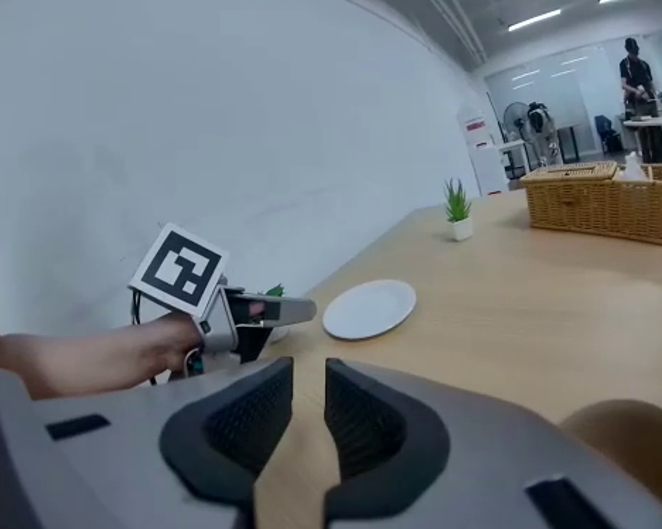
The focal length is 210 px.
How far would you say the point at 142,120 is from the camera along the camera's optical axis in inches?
12.09

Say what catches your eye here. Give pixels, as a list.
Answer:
- bowl (631, 447)

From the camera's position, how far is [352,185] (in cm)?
70.4

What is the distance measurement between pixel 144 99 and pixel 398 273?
27.19 inches

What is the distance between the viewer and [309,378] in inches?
9.78

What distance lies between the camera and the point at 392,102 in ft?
3.113

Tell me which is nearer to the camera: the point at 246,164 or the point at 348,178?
the point at 246,164

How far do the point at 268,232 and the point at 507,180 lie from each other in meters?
2.557

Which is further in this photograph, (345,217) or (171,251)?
(345,217)

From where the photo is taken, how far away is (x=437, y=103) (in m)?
1.446

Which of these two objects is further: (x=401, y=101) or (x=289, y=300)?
(x=401, y=101)

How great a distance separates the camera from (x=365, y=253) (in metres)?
0.623

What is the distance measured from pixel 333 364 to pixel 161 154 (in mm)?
522

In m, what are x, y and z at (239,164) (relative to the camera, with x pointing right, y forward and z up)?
(-0.220, 0.462, 0.244)

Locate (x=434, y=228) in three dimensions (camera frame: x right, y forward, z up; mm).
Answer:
(296, 575, 100)

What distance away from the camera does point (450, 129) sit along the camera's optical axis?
1.561m

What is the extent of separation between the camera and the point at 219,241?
1.423ft

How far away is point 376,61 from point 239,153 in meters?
1.096
